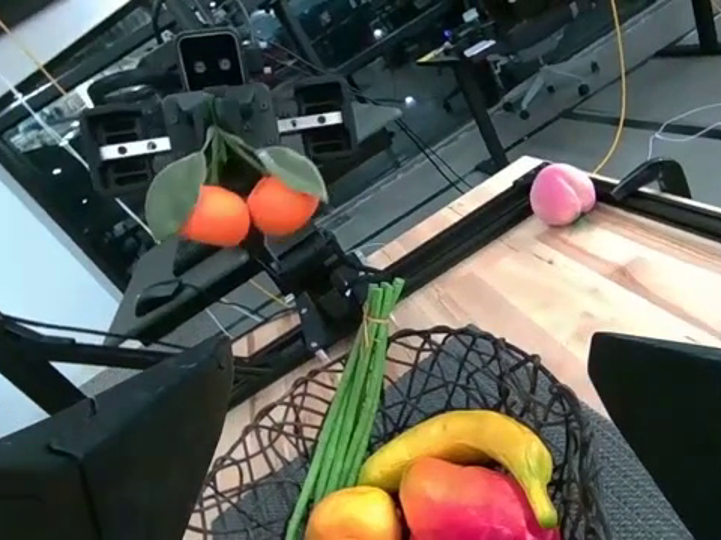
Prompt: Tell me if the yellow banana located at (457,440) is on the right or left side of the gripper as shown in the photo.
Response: right

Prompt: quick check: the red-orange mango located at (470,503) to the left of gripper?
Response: no

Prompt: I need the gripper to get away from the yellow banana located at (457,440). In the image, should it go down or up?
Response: up

